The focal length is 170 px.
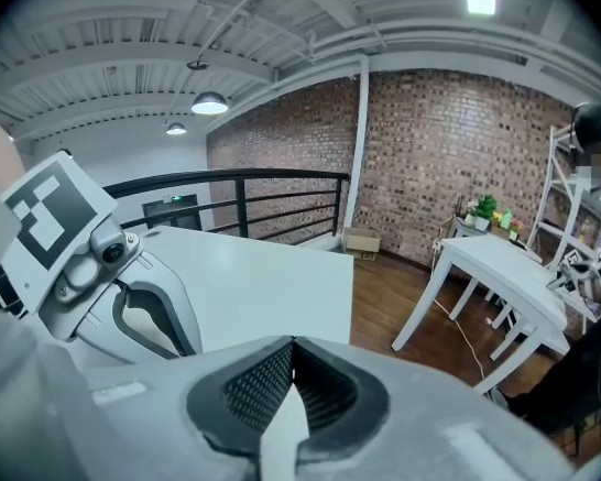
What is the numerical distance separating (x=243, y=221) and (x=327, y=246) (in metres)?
1.233

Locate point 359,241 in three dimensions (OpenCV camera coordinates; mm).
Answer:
(673, 7, 1860)

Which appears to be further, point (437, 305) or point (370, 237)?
point (370, 237)

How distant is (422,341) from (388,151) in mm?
1950

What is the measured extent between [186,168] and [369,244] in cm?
591.7

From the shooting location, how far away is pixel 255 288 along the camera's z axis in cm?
28.0

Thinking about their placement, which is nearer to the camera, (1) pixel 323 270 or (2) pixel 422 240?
(1) pixel 323 270

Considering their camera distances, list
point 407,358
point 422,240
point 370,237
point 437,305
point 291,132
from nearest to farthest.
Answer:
point 407,358, point 437,305, point 422,240, point 370,237, point 291,132

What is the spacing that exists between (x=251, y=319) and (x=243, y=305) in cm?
3.3

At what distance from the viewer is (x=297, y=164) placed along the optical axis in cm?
270.2

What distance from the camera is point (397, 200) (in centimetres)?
182.5

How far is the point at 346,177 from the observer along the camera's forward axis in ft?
7.136

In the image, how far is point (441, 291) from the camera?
1409 mm

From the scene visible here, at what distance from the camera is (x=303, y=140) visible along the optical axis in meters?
2.493

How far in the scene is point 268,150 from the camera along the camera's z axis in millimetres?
3078

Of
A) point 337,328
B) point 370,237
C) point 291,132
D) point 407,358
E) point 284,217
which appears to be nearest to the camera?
point 337,328

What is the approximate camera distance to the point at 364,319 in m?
1.130

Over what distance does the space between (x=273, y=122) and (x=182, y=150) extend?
3.690 m

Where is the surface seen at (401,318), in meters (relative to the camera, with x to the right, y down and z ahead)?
(0.804, 0.601, 1.126)

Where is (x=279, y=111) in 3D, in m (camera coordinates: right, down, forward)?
(-0.363, -2.327, 2.627)

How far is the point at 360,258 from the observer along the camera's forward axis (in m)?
1.956

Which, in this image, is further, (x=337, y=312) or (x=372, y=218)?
(x=372, y=218)

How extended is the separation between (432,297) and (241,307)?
876 mm
